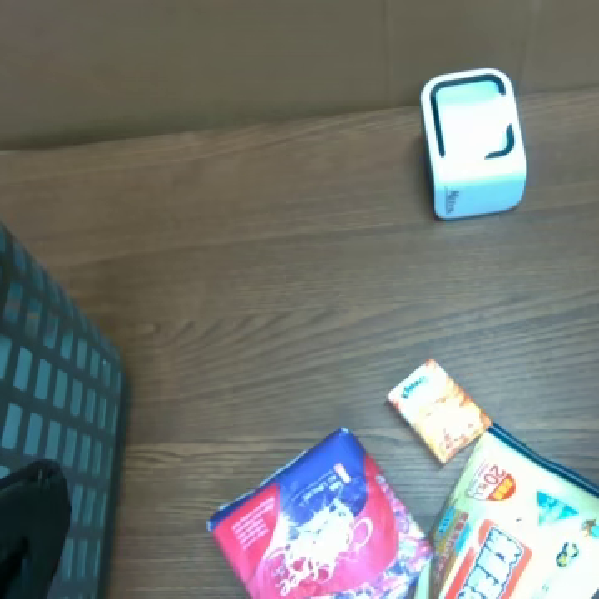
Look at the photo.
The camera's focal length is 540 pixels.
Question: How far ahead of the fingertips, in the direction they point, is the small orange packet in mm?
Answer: 306

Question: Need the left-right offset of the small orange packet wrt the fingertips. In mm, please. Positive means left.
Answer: -76

